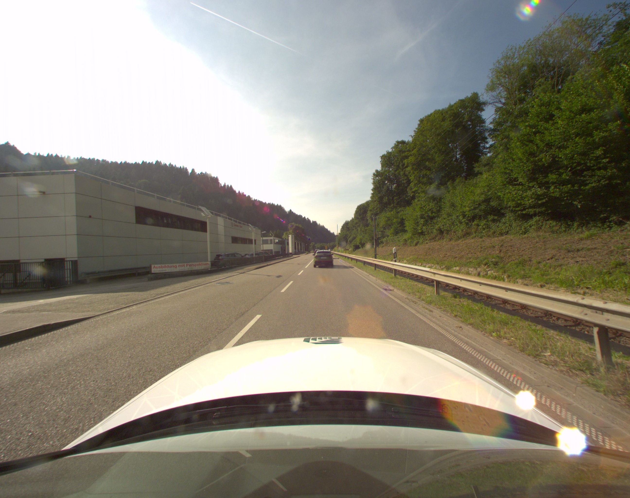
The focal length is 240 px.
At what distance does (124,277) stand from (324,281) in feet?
56.8

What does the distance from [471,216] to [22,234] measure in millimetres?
35554

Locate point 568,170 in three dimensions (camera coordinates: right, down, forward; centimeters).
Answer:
(1361, -413, 1287)

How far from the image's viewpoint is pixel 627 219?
36.9 feet

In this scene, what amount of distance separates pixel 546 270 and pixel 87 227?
1067 inches

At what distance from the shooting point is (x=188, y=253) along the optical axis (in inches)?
1066

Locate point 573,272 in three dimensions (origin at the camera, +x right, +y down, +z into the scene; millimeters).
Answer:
(10742, 1042, 9947)

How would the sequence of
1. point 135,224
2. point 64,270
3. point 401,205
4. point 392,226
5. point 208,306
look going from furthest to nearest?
point 401,205 > point 392,226 > point 135,224 > point 64,270 > point 208,306

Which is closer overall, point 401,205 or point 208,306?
point 208,306

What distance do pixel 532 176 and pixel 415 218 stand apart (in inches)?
831

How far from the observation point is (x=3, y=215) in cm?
1525

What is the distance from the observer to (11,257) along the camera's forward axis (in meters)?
15.2

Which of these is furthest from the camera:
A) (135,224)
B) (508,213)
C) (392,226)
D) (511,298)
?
(392,226)

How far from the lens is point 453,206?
27595 mm

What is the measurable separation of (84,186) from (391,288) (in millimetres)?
20579

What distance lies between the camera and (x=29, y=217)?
49.8 feet

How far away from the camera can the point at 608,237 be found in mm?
10937

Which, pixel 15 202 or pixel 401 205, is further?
pixel 401 205

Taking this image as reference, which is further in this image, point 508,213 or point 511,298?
point 508,213

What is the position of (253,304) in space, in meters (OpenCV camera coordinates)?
(-1.85, 1.58, 6.59)

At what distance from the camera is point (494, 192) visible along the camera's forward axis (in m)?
18.4

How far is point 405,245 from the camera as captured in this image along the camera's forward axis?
1608 inches

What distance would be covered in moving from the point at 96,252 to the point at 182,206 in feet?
35.9
